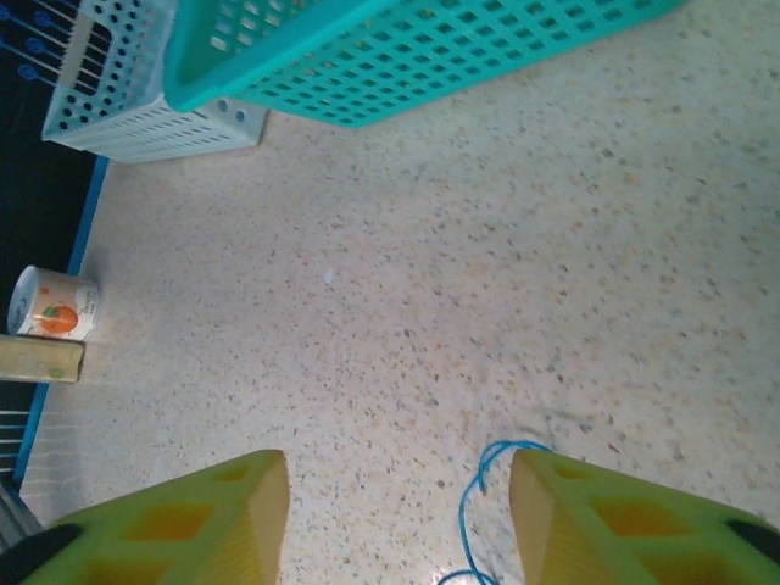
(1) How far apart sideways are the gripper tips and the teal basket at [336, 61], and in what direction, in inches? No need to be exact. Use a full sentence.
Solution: The sideways correction needed to align the end effector with the teal basket at [336, 61] is 1 inch left.
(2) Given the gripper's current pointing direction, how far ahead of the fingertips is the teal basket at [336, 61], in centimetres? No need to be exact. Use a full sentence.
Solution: Looking down the gripper's axis, the fingertips are behind the teal basket at [336, 61] by 16 centimetres.
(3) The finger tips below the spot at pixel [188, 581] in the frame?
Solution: No.
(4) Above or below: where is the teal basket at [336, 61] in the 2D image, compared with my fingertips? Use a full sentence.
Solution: The teal basket at [336, 61] appears above the fingertips in the 2D image.
